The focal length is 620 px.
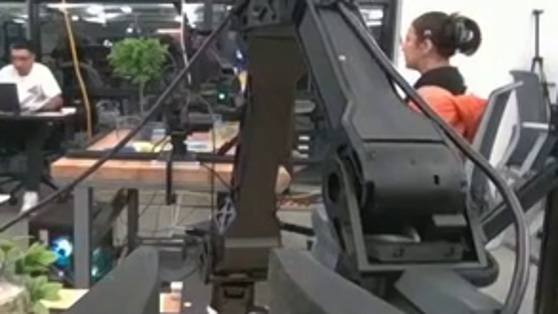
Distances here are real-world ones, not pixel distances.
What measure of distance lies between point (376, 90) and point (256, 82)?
186mm

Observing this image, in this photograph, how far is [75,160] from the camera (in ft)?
6.56

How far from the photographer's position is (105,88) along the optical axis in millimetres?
4410

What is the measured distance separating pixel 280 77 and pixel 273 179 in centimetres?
11.7

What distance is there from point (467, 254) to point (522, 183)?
0.37 m

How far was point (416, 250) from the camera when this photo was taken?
0.38 meters

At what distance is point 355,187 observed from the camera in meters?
0.39

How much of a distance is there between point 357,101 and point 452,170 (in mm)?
72

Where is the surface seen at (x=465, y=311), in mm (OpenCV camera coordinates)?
(94, 80, 339)

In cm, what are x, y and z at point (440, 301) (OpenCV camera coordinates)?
(8.3, 7.7, 34.6)

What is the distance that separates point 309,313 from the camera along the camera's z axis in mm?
83

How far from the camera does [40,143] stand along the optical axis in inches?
156.45

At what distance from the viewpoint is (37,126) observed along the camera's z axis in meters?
4.01

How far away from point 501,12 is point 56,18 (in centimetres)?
308.4

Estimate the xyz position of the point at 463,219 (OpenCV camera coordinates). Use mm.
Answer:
(106, 38, 391)

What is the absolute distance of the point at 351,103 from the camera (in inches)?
16.24

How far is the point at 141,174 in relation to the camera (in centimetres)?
200.9
